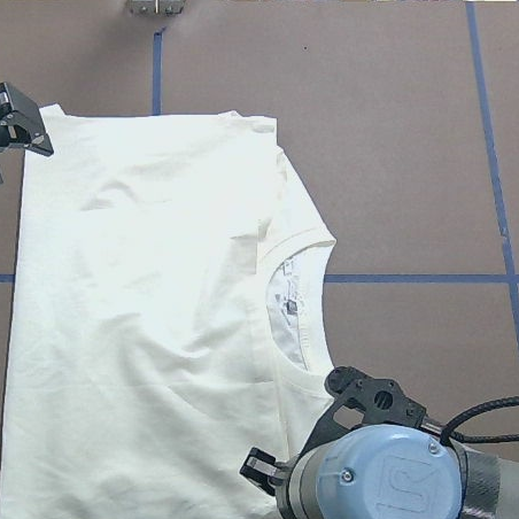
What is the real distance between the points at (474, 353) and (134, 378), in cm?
36.9
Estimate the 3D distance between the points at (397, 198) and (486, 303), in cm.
16.0
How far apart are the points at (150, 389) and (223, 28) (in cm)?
50.6
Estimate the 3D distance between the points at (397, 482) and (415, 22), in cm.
78.5
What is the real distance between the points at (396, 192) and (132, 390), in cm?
39.5
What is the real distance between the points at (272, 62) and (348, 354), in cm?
40.3
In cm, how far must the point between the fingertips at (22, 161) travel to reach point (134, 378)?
24.3
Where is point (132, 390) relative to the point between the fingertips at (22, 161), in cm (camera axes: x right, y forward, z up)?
10.1, 7.2, -22.0
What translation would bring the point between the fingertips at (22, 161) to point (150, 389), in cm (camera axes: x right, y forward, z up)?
12.0, 7.1, -21.9
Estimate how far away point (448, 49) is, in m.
1.021
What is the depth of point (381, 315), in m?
0.887
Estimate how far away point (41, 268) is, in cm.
88.3
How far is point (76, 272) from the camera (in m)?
0.877
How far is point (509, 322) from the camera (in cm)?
88.8
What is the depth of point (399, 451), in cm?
46.8
